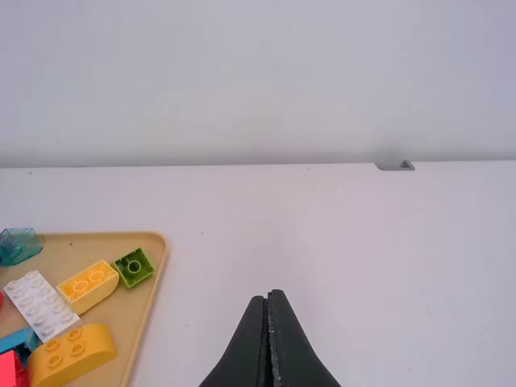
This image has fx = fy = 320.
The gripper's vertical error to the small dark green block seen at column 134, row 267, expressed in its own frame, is 0.146 m down.
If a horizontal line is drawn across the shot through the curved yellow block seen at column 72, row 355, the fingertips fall above it.
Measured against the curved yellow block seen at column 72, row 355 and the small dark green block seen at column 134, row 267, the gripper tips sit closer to the curved yellow block.
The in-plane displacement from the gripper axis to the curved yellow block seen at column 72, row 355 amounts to 0.152 m left and 0.149 m down.
